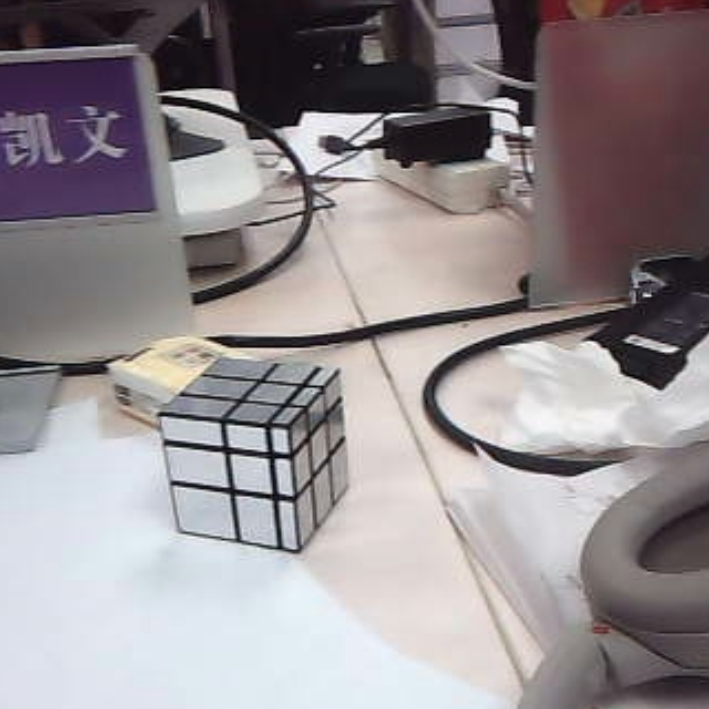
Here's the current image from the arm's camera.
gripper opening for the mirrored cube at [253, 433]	8 centimeters
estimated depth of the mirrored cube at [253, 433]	38 centimeters
